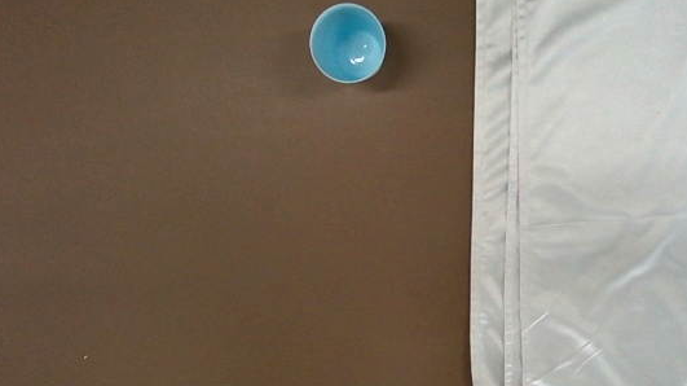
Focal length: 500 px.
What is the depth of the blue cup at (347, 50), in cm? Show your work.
Physical size ~ 8.5 cm
Edge pixels: (347, 3), (347, 83)
Size in the image = 83 - 3 = 80 px
Depth = focal length * physical size / size in the image = 500 * 8.5 / 80 = 53.1 cm
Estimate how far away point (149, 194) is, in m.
0.620
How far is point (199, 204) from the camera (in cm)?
61.9
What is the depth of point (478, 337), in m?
0.637
